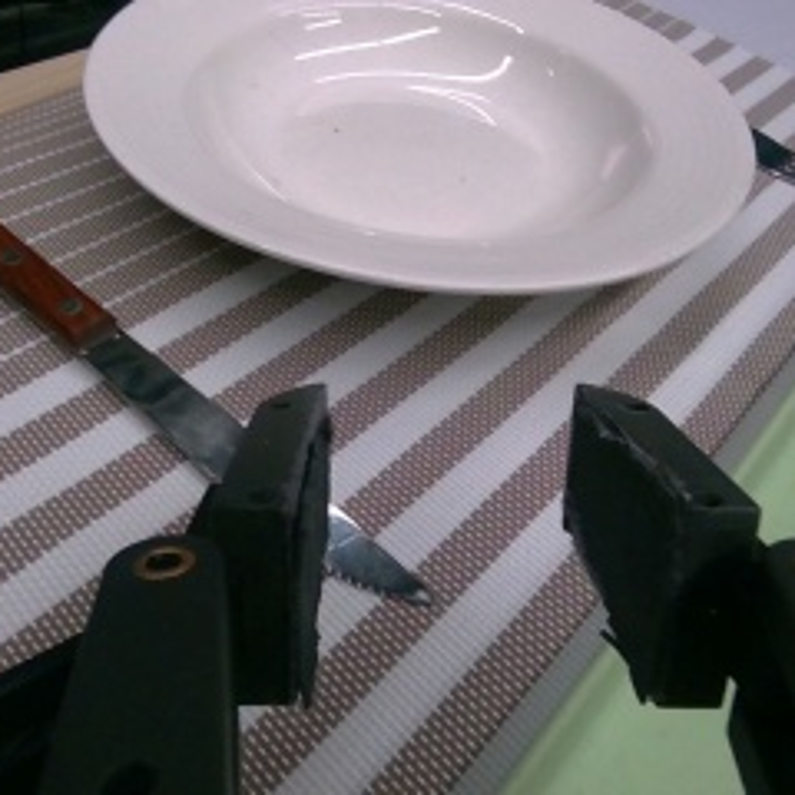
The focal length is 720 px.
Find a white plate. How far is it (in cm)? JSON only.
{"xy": [428, 144], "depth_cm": 25.6}
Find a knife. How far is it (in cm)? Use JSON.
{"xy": [200, 425], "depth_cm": 17.3}
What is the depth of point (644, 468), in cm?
8.0
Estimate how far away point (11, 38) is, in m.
1.475
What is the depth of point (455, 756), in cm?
13.3
